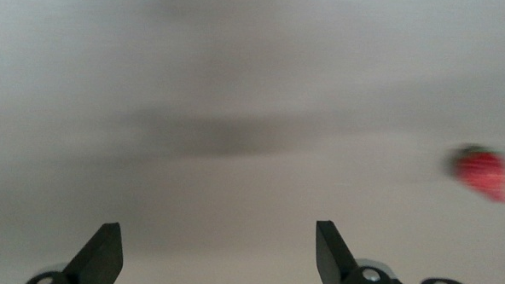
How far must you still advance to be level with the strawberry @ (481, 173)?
About 6.9 cm
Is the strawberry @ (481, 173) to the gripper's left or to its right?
Right
